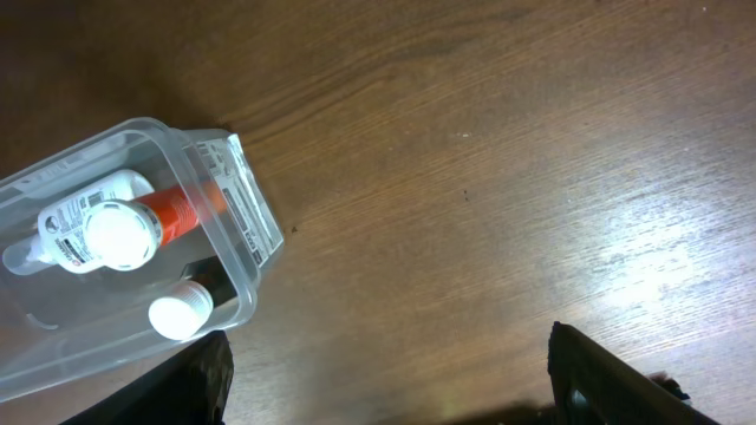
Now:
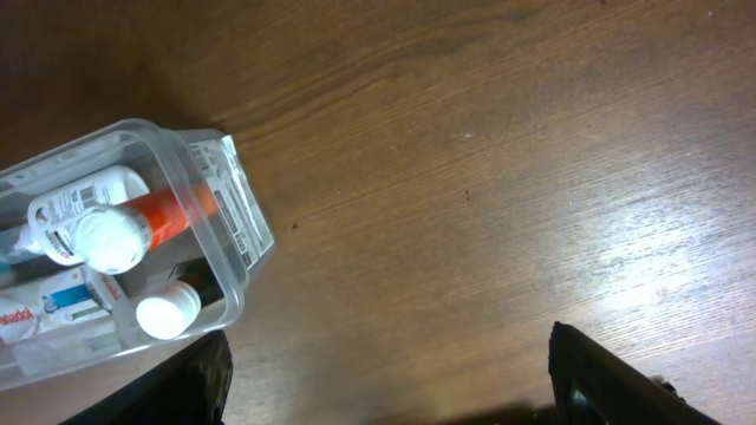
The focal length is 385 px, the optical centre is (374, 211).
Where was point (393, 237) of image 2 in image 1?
[393, 238]
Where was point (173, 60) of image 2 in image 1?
[171, 67]
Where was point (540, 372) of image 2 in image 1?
[543, 371]
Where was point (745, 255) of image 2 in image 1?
[746, 249]
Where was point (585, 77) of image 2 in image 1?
[581, 74]
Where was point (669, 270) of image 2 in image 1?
[669, 266]
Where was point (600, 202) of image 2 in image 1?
[599, 199]
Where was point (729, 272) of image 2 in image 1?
[730, 266]
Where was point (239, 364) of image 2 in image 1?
[241, 368]
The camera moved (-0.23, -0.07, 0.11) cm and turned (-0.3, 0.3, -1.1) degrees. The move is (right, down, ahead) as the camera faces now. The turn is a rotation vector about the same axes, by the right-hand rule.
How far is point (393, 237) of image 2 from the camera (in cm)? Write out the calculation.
Same point in image 1: (393, 238)
Lens distortion: small
Corrected for the turn = (393, 238) rotated by (0.3, -0.3, 1.1) degrees = (390, 236)
Shift in x = 390 − 393 = -3 px, too small to triangulate
Estimated depth ≈ 31.1 cm
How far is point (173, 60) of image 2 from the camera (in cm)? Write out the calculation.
Same point in image 1: (171, 67)
Lens distortion: small
Corrected for the turn = (171, 67) rotated by (0.3, -0.3, 1.1) degrees = (171, 60)
Shift in x = 171 − 173 = -2 px, too small to triangulate
Estimated depth ≈ 29.2 cm
